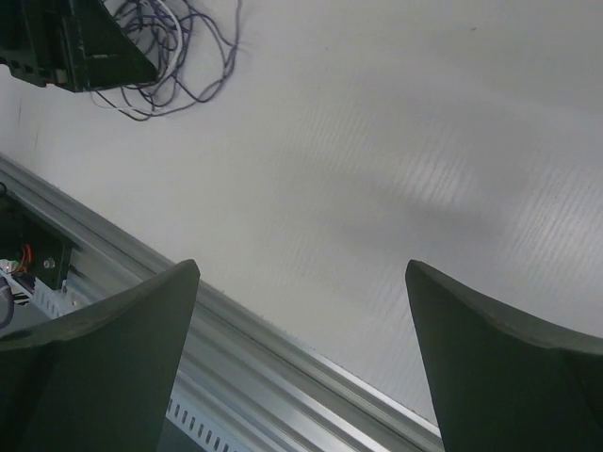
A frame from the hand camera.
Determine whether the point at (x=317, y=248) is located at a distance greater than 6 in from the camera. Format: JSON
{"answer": true}
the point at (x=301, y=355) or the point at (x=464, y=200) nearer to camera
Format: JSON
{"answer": "point at (x=464, y=200)"}
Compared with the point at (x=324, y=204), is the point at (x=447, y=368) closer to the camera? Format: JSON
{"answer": true}
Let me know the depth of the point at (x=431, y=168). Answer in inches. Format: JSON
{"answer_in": 9.8}
